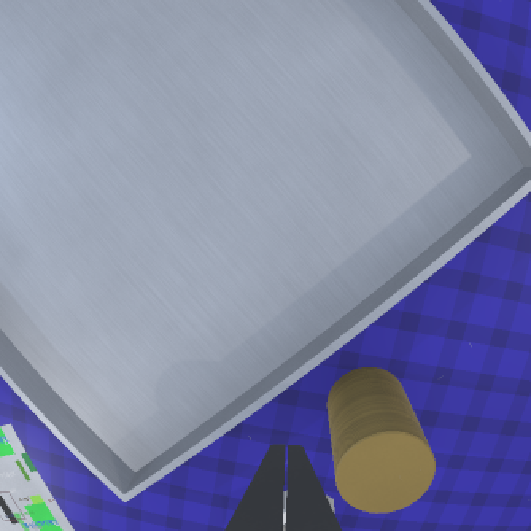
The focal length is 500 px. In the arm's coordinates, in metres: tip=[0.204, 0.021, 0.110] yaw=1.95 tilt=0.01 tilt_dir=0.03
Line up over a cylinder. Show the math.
Cylinder: at (377, 442)
Going straight down, the gripper lands at: (290, 327)
Error right in the picture ~ 0.031 m
Error up in the picture ~ -0.022 m
Picture right, in the arm's axes = (cos(yaw), sin(yaw)) = (cos(1.95), sin(1.95)) = (-0.370, 0.929)
Picture up, in the arm's axes = (-sin(yaw), cos(yaw)) = (-0.929, -0.370)
Move = error right * picture right + error up * picture up = 0.031 * (-0.370, 0.929) + (-0.022) * (-0.929, -0.370) = (0.009, 0.037) m
New position = tip + move = (0.204, 0.021) + (0.009, 0.037) = (0.213, 0.058) m
Distance to move = sqrt(0.009**2 + 0.037**2) = 0.038 m
Already lined up (within 0.02 m)? 0.038 >= 0.02, so no
